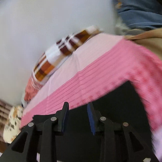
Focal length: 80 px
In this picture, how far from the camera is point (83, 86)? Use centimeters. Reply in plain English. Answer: The camera sees point (83, 86) at a depth of 23.9 centimeters.
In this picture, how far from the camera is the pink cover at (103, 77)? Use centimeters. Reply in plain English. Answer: The camera sees the pink cover at (103, 77) at a depth of 20.6 centimeters.
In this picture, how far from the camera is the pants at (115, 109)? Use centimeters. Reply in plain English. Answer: The camera sees the pants at (115, 109) at a depth of 13.9 centimeters.
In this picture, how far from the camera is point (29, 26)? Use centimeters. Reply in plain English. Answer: The camera sees point (29, 26) at a depth of 36.6 centimeters.
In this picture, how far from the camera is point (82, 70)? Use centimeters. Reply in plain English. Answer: The camera sees point (82, 70) at a depth of 28.8 centimeters.
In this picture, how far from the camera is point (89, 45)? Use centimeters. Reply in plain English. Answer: The camera sees point (89, 45) at a depth of 35.9 centimeters.
